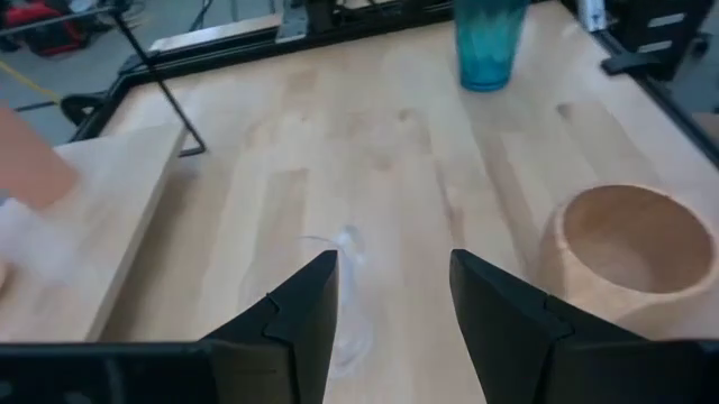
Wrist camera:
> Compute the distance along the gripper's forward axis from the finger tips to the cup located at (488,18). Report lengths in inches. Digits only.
12.5
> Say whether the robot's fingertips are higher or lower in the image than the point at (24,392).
higher
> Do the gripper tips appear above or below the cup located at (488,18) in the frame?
below
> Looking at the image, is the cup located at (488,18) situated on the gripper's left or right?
right
